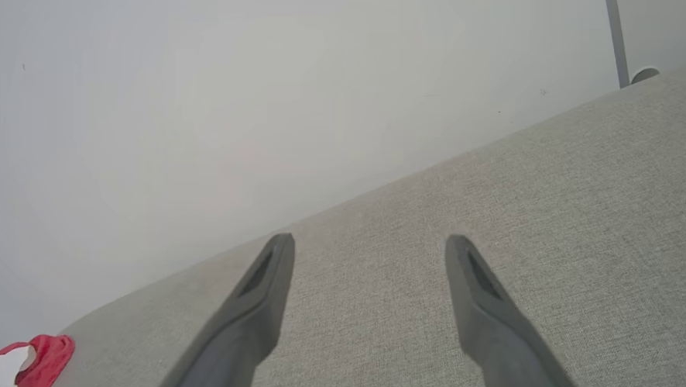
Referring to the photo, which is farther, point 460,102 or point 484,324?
point 460,102

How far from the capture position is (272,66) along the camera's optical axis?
53.2 cm

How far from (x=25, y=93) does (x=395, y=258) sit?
62.4 centimetres

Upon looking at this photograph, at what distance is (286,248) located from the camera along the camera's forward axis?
101 millimetres

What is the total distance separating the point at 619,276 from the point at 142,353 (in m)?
0.418

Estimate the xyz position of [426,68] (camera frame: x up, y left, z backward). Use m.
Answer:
(0.170, -0.114, -0.514)

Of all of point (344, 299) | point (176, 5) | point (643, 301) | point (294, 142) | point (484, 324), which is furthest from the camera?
point (294, 142)

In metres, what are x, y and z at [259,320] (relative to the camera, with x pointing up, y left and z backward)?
(-0.027, 0.018, -0.085)

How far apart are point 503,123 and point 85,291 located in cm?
86.4

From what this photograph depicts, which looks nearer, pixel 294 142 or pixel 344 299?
pixel 344 299

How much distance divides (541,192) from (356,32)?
0.330 meters

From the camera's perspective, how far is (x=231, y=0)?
491 mm

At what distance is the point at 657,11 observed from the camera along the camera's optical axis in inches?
19.64

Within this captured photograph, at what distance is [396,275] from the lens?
0.290 meters

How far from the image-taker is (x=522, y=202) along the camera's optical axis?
28.4cm

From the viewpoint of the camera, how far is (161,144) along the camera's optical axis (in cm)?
61.4

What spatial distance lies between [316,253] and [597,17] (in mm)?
454

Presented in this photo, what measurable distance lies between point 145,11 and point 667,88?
0.599m

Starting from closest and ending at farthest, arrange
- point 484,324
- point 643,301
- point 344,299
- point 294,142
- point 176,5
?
point 484,324 → point 643,301 → point 344,299 → point 176,5 → point 294,142

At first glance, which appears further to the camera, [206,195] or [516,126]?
[206,195]

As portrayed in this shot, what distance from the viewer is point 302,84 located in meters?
0.542

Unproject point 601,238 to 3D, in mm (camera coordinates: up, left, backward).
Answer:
(-27, -156, -224)

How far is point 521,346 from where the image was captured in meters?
0.074
